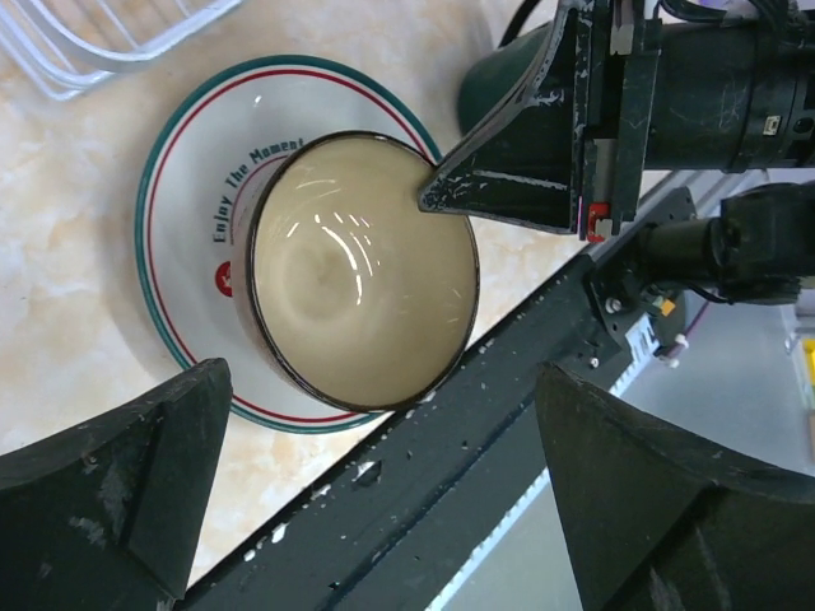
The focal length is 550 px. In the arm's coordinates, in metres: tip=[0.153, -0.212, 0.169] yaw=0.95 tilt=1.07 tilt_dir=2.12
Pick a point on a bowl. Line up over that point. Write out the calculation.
Bowl: at (352, 264)
Spot straight below the gripper: (199, 361)
Error right in the image: about 0.075 m
Error up in the image: about 0.052 m
Image right, in the arm's axes = (cos(yaw), sin(yaw)) = (cos(0.95), sin(0.95)) = (0.582, 0.813)
Image up, in the arm's axes = (-sin(yaw), cos(yaw)) = (-0.813, 0.582)
Move = error right * image right + error up * image up = 0.075 * (0.582, 0.813) + 0.052 * (-0.813, 0.582) = (0.001, 0.091) m
New position = tip + move = (0.153, -0.212) + (0.001, 0.091) = (0.154, -0.121) m
Length of the move = sqrt(0.001^2 + 0.091^2) = 0.091 m
Already lined up (within 0.02 m)? 0.091 >= 0.02, so no
